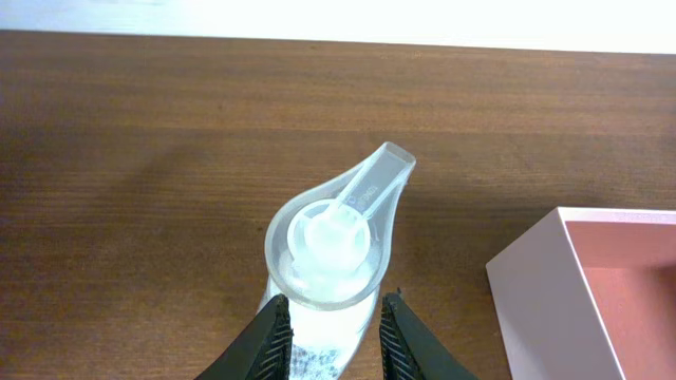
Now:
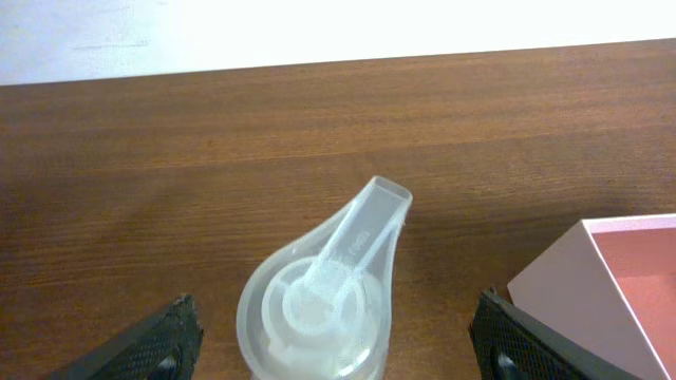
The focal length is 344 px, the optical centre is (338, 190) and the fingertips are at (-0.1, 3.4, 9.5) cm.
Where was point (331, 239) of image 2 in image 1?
[347, 186]
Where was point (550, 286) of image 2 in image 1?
[523, 266]
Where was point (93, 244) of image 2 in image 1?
[103, 192]
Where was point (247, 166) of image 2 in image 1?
[254, 133]
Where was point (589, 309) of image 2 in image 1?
[554, 286]
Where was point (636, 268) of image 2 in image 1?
[602, 260]
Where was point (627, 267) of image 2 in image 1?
[595, 258]
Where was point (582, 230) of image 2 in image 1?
[557, 216]
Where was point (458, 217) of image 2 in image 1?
[449, 201]
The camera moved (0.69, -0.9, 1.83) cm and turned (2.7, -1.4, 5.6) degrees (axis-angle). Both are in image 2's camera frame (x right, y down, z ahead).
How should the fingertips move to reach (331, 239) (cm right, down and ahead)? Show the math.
In image 1: (347, 186)
Lens distortion: small
Without the rotation = (347, 186) rotated by (-2.7, 1.4, -5.6) degrees = (356, 201)
Parallax in y = 201 - 239 = -38 px
Pixels from centre = 201 - 190 = 11 px
Depth = (focal length · move down - pixels from centre · move ahead) / parallax = (344 · (-0.9) - 11 · 1.83) / (-38) = (-309.6 - 20.13) / (-38) = -329.73 / (-38) = 8.7 cm
Right of the camera = (x - centre x) · depth / focal length = (331 - 338) · 8.7 / 344 = -0.2 cm
Down from the camera = (y - centre y) · depth / focal length = (239 - 190) · 8.7 / 344 = 1.2 cm
From the fingertips = (right, down, depth) - fingertips = (-0.2, 1.2, 8.7) - (-0.1, 3.4, 9.5) = (-0.1, -2.2, -0.8) cm
Would closing now pinch that exact spot? no
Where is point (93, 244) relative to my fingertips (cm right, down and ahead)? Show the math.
In image 1: (103, 192)
Lens distortion: small
Without the rotation = (103, 192) rotated by (-2.7, 1.4, -5.6) degrees = (117, 230)
Parallax in x = 117 - 93 = 24 px
Pixels from centre = 117 - 338 = -221 px
Depth = (focal length · move right - pixels from centre · move ahead) / parallax = (344 · 0.69 - (-221) · 1.83) / 24 = (237.36 - (-404.43)) / 24 = 641.79 / 24 = 26.7 cm
Right of the camera ≈ -19.3 cm
Down from the camera ≈ 4.2 cm
From the fingertips = (right, down, depth) - fingertips = (-19.3, 4.2, 26.7) - (-0.1, 3.4, 9.5) = (-19.2, 0.8, 17.2) cm
Would closing now pinch that exact spot? no
